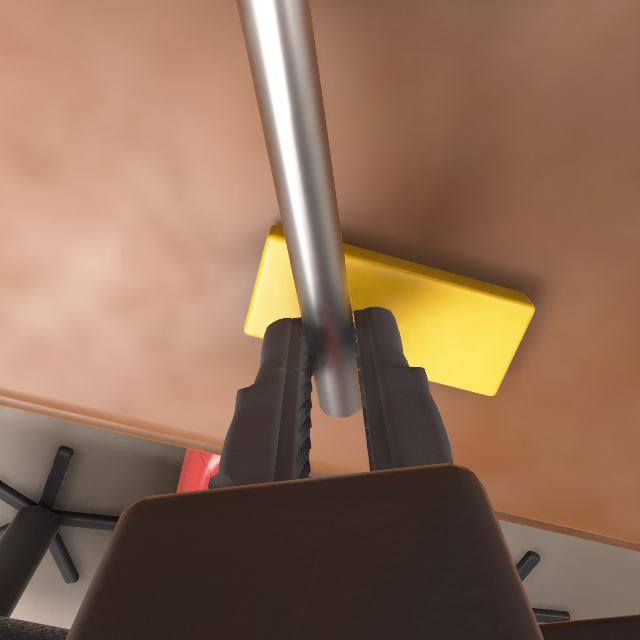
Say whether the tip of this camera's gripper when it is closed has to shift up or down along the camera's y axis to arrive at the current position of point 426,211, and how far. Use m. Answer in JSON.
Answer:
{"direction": "up", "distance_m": 0.041}

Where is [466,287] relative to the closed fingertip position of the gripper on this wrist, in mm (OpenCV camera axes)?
(43, -16, 18)

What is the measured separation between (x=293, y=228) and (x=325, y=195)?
11 millimetres

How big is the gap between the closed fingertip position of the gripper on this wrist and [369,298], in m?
0.026

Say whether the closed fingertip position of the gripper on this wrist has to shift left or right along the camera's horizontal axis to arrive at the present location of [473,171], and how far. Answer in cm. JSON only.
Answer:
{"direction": "right", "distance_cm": 4.5}

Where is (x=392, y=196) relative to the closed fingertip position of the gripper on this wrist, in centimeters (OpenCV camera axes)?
(2.0, -4.5, 1.9)

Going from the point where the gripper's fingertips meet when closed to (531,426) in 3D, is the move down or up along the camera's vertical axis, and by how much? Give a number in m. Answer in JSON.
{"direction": "down", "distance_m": 0.035}

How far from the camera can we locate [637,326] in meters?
0.206

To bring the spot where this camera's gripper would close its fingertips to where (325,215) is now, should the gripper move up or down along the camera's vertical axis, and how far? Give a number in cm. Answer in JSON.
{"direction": "up", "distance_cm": 3.0}

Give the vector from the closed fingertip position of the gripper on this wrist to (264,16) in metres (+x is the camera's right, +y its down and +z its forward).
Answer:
(-0.014, -0.062, -0.060)

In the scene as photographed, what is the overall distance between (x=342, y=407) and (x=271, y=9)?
105mm

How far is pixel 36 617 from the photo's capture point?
1.354 metres

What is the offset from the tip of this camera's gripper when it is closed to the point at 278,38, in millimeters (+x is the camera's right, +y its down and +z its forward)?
(-11, -59, -58)

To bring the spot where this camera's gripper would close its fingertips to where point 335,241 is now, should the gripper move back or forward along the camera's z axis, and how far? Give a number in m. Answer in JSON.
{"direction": "back", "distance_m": 0.028}

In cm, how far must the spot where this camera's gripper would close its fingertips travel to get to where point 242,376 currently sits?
5.9

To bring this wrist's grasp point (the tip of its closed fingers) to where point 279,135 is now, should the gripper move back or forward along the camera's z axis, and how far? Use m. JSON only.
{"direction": "back", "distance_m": 0.046}

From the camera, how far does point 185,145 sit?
182 millimetres

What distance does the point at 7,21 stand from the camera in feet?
0.550

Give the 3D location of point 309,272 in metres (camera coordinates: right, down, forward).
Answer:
(-0.003, -0.012, 0.143)
